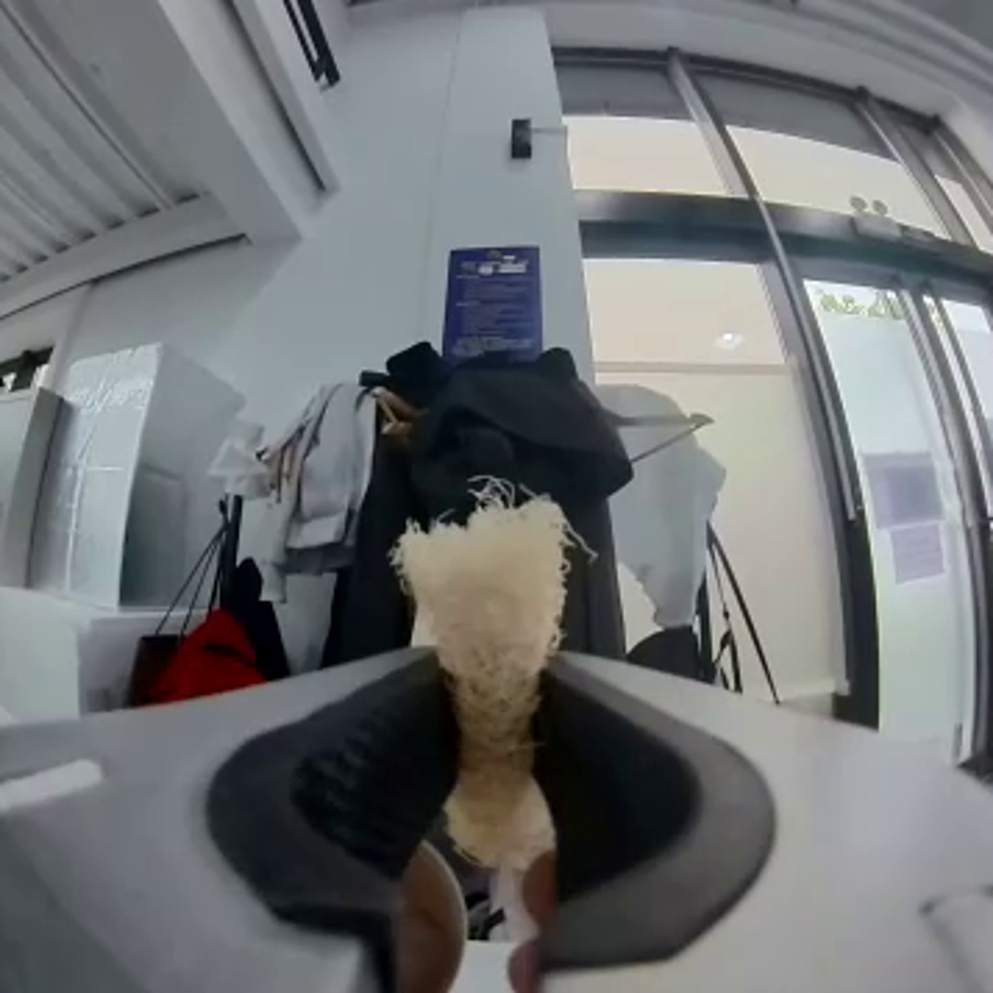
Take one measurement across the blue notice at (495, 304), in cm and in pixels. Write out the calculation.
Real size ≈ 30.1 cm
Edges: (446, 307), (541, 303)
Apparent size = √((541 − 446)² + (307 − 303)²) = 95 px
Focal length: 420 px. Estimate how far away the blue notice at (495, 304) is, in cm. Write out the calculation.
Depth = focal length × real size ÷ apparent size = 420 × 30.1 ÷ 95 = 133.1 cm
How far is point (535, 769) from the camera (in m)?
0.092
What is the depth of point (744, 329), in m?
1.662
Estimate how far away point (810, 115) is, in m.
2.155
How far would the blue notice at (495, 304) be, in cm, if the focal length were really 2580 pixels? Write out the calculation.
Depth = focal length × real size ÷ apparent size = 2580 × 30.1 ÷ 95 = 817.5 cm
